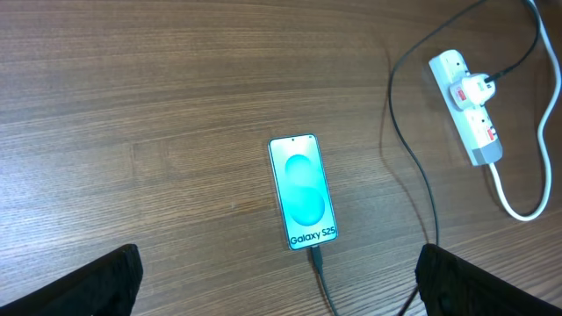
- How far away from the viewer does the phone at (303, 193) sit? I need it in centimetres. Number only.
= 37.7
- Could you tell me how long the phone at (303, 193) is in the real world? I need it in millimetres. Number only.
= 144
